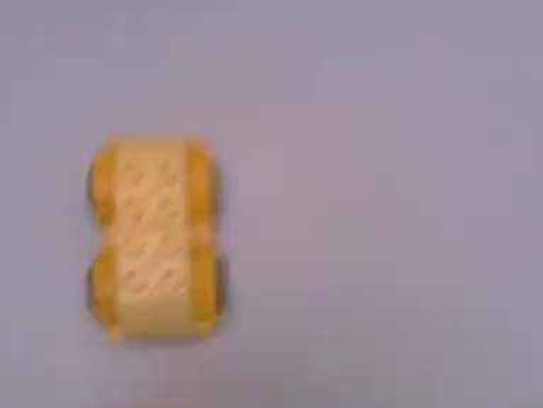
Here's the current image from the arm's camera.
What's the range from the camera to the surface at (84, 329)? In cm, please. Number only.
25.8

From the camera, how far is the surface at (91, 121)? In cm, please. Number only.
28.1

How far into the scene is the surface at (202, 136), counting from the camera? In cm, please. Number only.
28.5

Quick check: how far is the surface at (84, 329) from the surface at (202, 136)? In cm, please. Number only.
11.2

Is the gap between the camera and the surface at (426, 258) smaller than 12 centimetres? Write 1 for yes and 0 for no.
0

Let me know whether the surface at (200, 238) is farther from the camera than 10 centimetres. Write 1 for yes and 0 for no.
1

